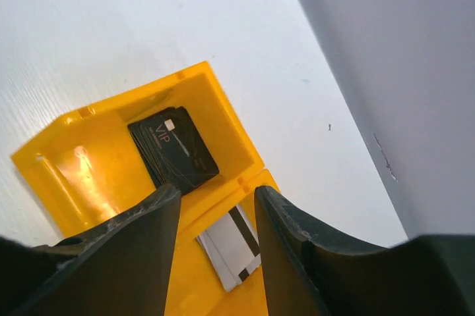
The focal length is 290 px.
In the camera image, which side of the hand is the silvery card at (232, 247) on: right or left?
right

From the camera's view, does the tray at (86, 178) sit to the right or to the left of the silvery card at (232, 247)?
left

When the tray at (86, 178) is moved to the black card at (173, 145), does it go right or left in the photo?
right

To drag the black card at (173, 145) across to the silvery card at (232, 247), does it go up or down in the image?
down

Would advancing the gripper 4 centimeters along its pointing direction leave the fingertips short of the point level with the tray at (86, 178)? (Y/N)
Y

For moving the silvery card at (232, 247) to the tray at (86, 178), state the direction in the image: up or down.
up

